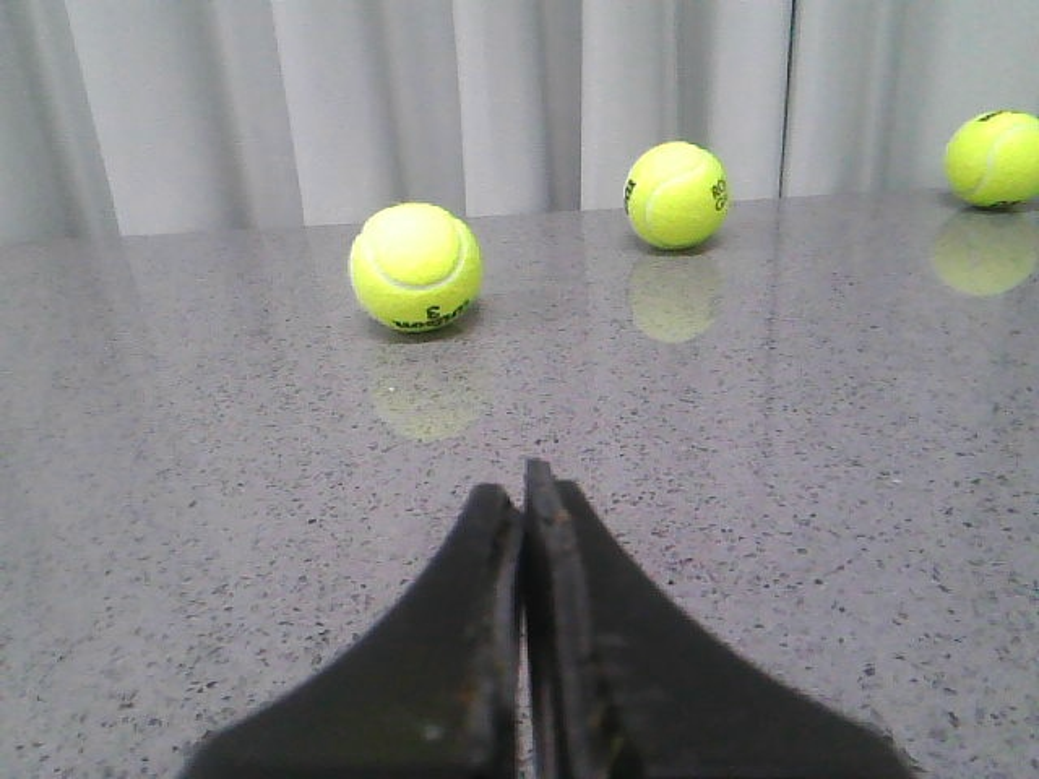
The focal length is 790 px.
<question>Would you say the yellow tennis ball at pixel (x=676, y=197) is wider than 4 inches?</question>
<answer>No.</answer>
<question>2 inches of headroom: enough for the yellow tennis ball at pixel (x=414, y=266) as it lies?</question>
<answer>No.</answer>
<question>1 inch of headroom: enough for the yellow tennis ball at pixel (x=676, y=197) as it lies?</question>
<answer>No.</answer>
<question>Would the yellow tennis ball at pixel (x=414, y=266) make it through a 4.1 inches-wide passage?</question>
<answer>Yes.</answer>
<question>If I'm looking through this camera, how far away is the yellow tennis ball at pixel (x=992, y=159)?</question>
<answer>21 inches.</answer>
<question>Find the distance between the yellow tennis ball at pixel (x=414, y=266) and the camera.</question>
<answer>16 inches.</answer>
